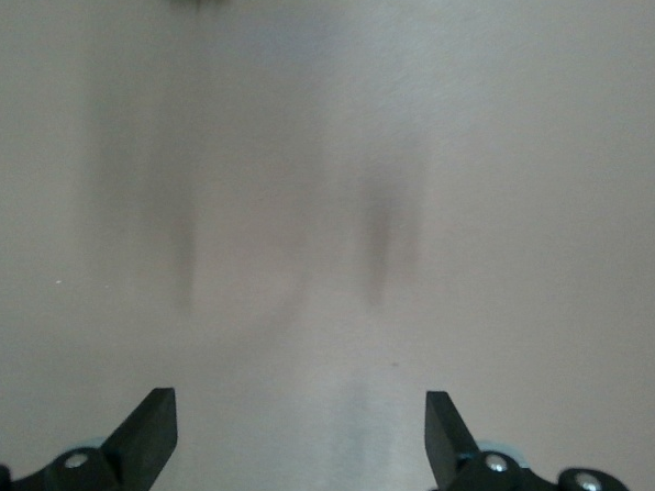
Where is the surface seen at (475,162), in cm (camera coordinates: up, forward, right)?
(4.1, 20.6, 7.2)

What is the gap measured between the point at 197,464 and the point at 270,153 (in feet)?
0.524

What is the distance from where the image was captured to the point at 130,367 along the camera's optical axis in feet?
0.686

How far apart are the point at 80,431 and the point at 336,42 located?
0.227 metres

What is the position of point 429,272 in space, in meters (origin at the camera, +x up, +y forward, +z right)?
(-0.014, 0.210, 0.050)

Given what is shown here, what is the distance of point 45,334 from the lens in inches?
8.13

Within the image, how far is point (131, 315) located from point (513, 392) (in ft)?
0.642

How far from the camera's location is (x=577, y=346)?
0.707ft

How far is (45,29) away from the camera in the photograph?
19.5 cm

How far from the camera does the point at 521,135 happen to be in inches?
8.11

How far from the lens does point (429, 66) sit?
202 mm

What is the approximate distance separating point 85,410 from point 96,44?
0.577 feet

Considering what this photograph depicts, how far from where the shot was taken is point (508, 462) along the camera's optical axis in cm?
10.2

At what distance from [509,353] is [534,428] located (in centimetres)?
4.3

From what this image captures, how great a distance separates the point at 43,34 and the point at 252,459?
0.227 metres

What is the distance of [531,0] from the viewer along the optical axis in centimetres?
20.1

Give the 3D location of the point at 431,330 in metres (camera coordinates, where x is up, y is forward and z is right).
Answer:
(-0.042, 0.212, 0.052)

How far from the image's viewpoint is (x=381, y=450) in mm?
217
